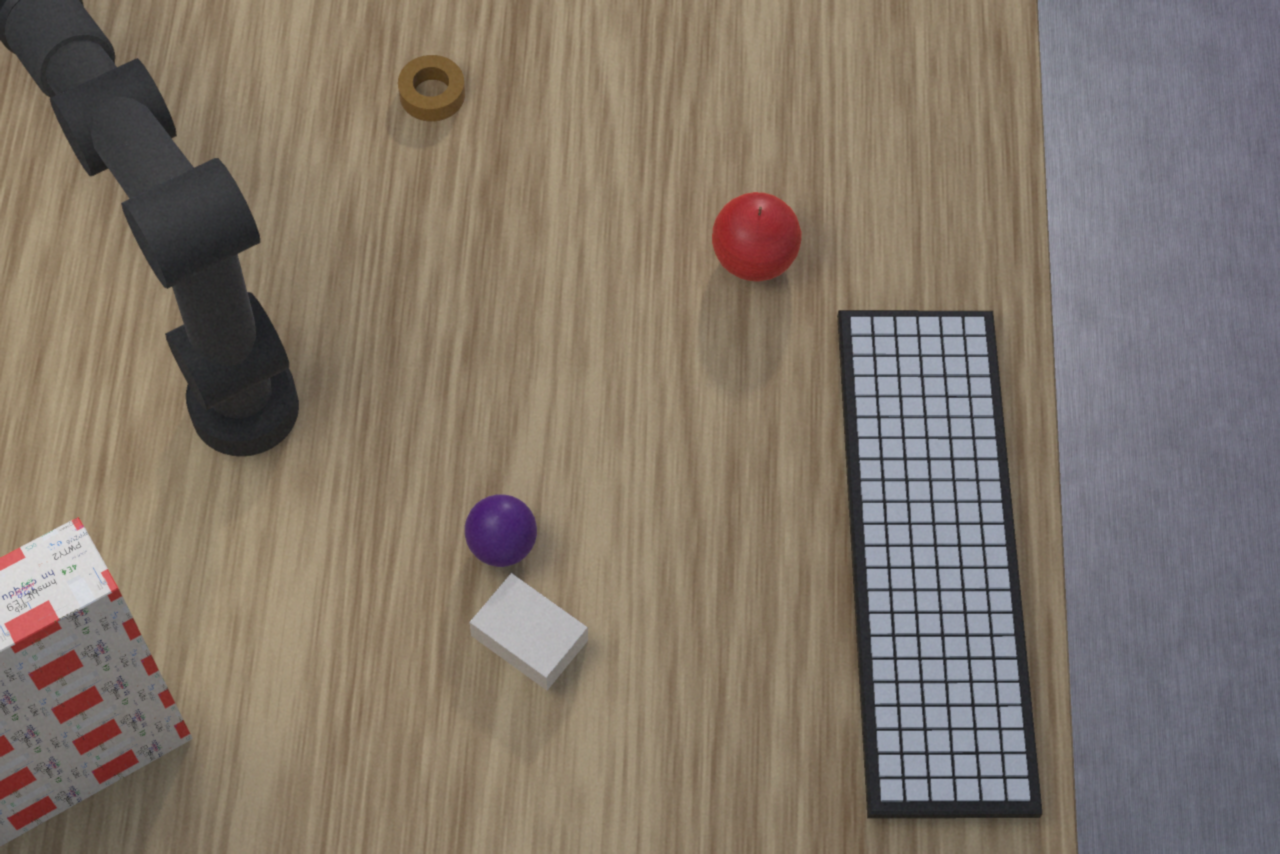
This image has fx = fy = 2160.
Prompt: How far back from the lens is the spot at column 501, row 564, in m? Just the number.
Response: 1.67

Prompt: Guess how far the ball at column 500, row 530 is from the lens. (in m) Just the number.
Response: 1.66

Prompt: So how far away from us is the keyboard at column 935, row 568 in this picture, in m? Just the number.
Response: 1.69

Prompt: Would you say the spot at column 1080, row 642 lies more than 1 metre from where the camera is?
Response: Yes.

Prompt: how far the spot at column 550, row 680 from the block at column 529, row 631
(in m) Just the number.
Response: 0.04

Prompt: Please tell me the depth of the spot at column 858, row 465 as seen from the camera. (in m) Just the number.
Response: 1.73

Prompt: Looking at this photo, is the spot at column 1246, row 59 farther from the camera than the spot at column 418, row 99?
Response: Yes.

